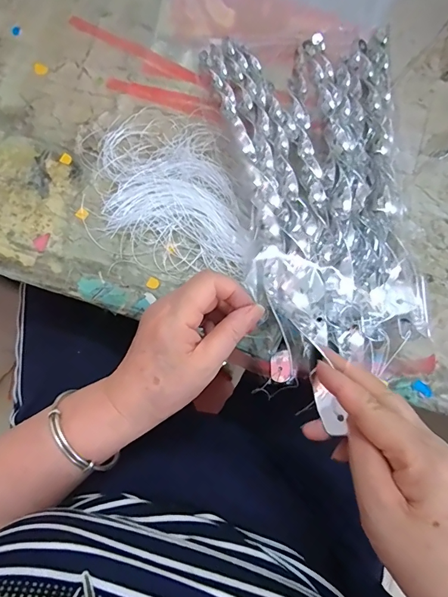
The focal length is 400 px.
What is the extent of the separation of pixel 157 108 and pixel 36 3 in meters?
0.198

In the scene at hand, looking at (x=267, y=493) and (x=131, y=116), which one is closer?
(x=267, y=493)

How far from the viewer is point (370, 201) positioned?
0.343m

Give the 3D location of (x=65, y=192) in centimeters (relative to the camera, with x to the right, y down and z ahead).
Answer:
(-15.7, -10.5, 39.5)

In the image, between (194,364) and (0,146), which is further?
(0,146)

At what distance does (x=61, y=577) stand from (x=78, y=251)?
26.9 cm

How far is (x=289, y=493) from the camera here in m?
0.376

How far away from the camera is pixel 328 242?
0.361 metres

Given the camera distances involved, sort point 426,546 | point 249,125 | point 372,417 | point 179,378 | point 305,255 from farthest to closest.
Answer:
point 249,125
point 305,255
point 179,378
point 372,417
point 426,546

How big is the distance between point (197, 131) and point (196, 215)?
0.092m

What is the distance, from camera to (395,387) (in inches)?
14.02

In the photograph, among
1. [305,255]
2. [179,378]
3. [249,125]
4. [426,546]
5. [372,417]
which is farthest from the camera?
[249,125]

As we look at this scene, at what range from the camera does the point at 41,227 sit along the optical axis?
1.269ft

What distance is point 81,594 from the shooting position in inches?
7.27

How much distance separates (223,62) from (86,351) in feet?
1.135

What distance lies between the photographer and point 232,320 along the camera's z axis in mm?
284

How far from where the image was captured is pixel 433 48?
1.444ft

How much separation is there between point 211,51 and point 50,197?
0.758ft

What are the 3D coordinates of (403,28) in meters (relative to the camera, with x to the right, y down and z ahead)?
(0.200, -0.301, 0.446)

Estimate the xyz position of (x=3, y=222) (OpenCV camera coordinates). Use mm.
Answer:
(-215, -74, 389)

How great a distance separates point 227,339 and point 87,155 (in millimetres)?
254

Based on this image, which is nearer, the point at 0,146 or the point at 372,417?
the point at 372,417

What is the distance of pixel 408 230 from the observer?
386mm
